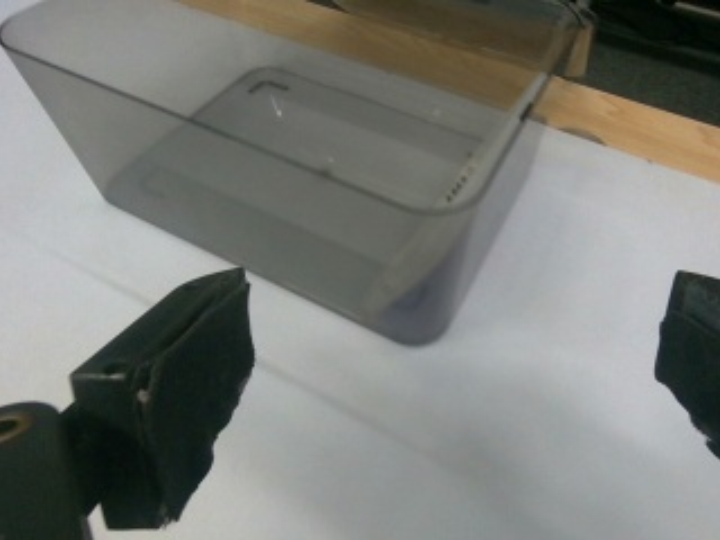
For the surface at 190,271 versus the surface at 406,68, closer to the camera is the surface at 190,271.
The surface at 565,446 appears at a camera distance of two hundred seven millimetres.
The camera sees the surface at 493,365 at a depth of two hundred thirty-one millimetres.
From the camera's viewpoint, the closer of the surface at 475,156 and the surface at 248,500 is the surface at 248,500.
